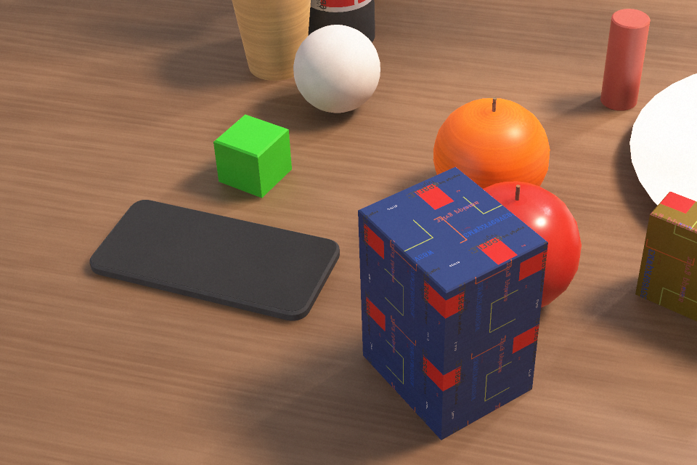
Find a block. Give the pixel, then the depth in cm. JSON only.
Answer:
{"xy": [253, 155], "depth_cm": 78.9}

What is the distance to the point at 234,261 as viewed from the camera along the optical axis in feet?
2.460

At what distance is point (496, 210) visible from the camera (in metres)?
0.613

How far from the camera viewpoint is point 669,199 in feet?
2.267

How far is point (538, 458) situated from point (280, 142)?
300 mm

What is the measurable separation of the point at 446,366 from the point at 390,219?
3.27 inches

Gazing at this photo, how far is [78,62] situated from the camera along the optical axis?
0.957 meters

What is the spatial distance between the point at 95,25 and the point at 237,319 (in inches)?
15.64

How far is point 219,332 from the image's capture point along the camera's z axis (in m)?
0.713

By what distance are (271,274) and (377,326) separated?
11.0 cm

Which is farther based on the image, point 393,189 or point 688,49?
point 688,49

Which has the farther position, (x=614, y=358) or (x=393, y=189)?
(x=393, y=189)

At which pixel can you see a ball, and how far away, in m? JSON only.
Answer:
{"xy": [337, 68], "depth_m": 0.842}

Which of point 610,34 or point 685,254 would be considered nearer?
point 685,254

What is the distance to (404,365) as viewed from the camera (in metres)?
0.645

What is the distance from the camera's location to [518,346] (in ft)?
2.079

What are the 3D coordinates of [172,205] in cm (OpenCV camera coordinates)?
(-12.3, -1.8, 79.6)

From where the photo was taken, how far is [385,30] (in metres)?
0.980

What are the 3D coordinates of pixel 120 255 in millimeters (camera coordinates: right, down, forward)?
(-152, 15, 758)
